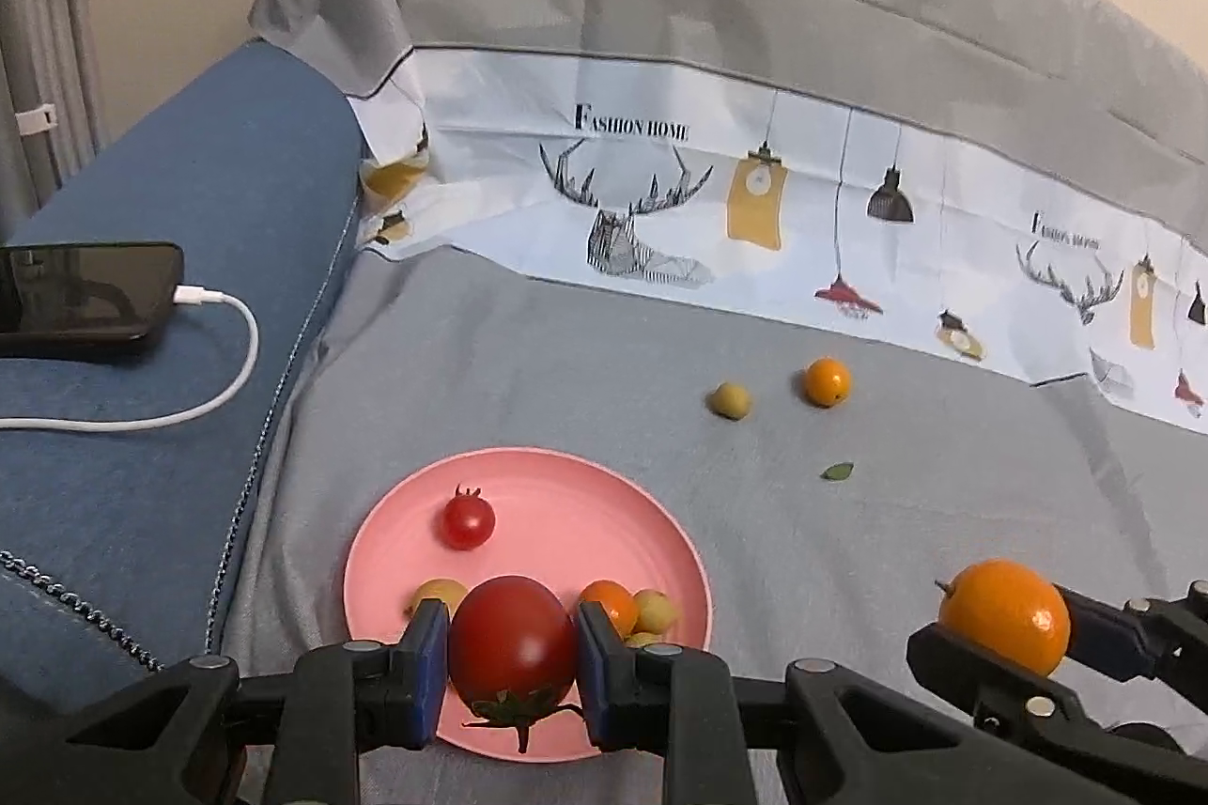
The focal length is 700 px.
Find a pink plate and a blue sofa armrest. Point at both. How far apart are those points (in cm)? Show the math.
Pink plate: at (572, 525), depth ≈ 41.8 cm
Blue sofa armrest: at (19, 572), depth ≈ 20.1 cm
Difference across the image ≈ 21.1 cm
Depth difference = 41.8 − 20.1 = 21.7 cm
Total distance = √(difference across the image² + depth difference²) = √(21.1² + 21.7²) = 30.3 cm
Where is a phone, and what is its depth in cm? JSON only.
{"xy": [51, 301], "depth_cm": 26.4}
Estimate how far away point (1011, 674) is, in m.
0.13
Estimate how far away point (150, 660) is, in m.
0.24
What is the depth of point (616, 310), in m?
0.59
